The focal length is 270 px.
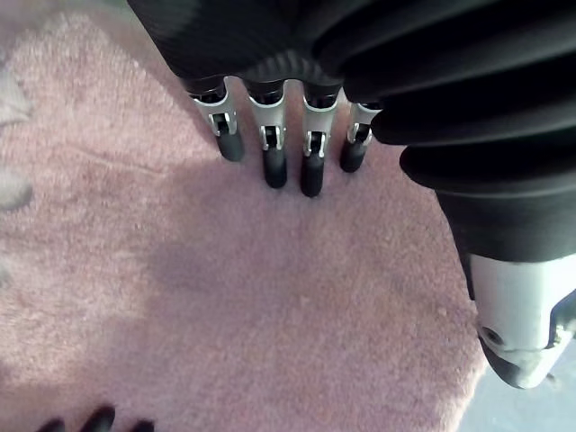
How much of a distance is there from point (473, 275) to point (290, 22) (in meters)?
0.082

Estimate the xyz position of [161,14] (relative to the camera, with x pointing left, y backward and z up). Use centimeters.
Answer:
(3.2, -6.4, 4.9)

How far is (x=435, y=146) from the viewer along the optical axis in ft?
0.197

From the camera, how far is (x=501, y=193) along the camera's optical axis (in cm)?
5.5

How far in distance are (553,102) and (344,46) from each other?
0.038 meters

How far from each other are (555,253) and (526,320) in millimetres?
28

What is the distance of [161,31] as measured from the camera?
69mm

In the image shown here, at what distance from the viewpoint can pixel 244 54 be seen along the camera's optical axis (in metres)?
0.071

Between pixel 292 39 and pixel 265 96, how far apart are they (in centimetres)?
5.6

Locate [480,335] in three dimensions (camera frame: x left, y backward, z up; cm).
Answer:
(-6.4, -9.5, -3.8)

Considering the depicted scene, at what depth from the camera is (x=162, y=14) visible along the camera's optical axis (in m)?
0.064

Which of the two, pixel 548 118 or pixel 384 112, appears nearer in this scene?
pixel 548 118

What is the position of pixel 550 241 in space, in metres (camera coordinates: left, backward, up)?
(-0.056, -0.060, -0.004)

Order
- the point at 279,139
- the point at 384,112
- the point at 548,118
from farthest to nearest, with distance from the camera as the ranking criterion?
1. the point at 279,139
2. the point at 384,112
3. the point at 548,118

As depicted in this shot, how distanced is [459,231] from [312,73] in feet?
0.190

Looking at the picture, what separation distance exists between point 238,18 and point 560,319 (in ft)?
0.396

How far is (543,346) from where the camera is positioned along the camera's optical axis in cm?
8.3

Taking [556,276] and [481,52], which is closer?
[481,52]

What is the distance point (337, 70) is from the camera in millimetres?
64

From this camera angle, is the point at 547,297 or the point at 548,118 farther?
the point at 547,297

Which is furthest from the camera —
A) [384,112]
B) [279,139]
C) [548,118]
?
[279,139]

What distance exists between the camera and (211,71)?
3.19 inches

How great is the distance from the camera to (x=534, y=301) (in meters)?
0.073
